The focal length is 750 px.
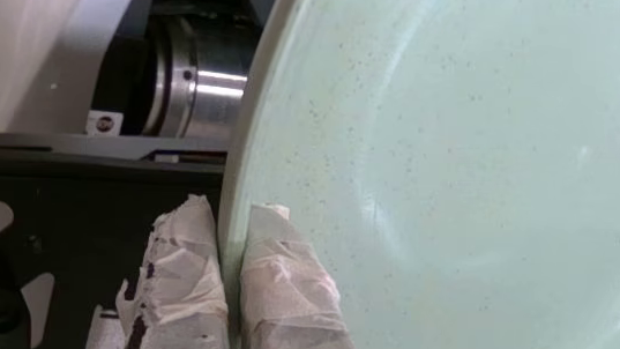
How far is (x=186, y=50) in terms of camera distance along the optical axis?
0.617 m

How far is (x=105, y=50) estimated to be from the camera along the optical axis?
1.796 feet

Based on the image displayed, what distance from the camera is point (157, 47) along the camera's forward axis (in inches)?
23.94

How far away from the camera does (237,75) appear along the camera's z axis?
25.53 inches

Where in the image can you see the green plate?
(555, 184)
